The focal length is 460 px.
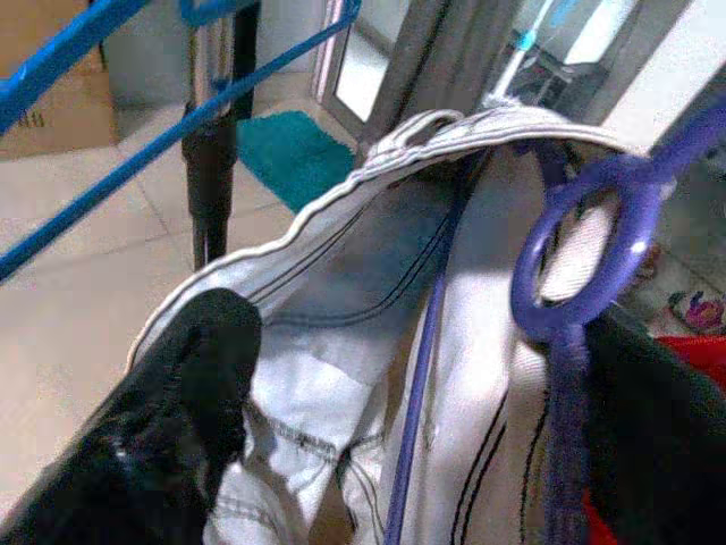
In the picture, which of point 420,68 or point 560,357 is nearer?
point 560,357

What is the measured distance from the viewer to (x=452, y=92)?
3.053ft

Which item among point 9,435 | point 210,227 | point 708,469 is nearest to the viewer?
point 708,469

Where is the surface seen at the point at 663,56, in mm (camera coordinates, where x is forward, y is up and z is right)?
(474, 224, 306)

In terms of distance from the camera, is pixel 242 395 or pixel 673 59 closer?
pixel 242 395

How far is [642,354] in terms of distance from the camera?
6.8 cm

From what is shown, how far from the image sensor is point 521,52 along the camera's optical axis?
95.5 cm

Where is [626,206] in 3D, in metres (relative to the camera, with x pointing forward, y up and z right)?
(0.073, 0.011, 0.041)

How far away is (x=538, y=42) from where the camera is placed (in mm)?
964

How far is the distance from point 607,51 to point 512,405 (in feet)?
3.39

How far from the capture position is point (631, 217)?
2.83 inches

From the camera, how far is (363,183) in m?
0.10

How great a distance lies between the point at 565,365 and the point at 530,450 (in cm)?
2.2

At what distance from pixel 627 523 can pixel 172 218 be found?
117.5cm

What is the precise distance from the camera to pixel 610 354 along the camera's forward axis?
2.77 inches

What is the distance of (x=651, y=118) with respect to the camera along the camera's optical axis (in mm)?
507

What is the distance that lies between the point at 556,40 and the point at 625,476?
1.07 m
